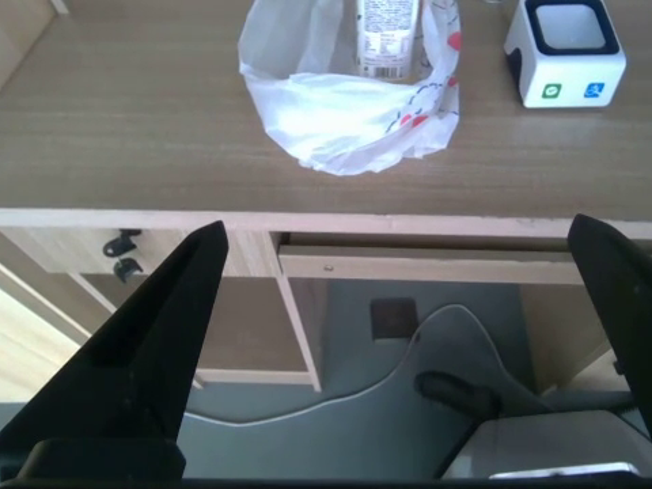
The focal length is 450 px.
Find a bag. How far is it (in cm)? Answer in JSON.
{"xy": [352, 122], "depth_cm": 38.9}
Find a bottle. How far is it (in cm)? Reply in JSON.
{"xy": [389, 49], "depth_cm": 45.8}
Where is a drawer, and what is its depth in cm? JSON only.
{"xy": [65, 249], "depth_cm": 49.7}
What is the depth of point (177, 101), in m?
0.49
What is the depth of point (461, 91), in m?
0.51
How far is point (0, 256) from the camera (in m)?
0.51
